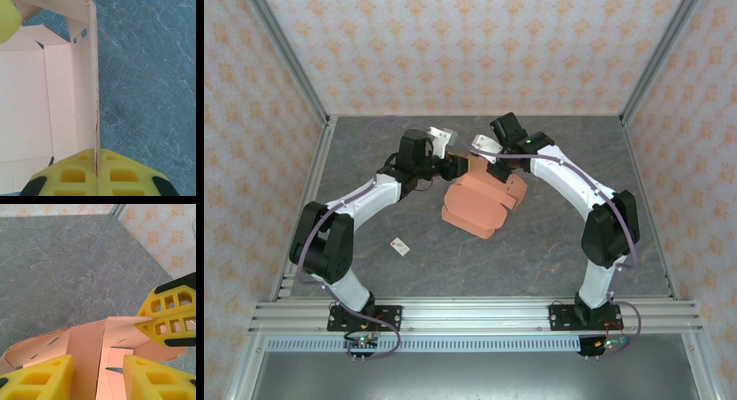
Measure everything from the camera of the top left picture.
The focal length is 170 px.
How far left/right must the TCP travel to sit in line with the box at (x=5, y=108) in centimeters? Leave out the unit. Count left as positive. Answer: 11.0
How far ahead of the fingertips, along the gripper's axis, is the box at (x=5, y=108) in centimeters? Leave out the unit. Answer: 10.3
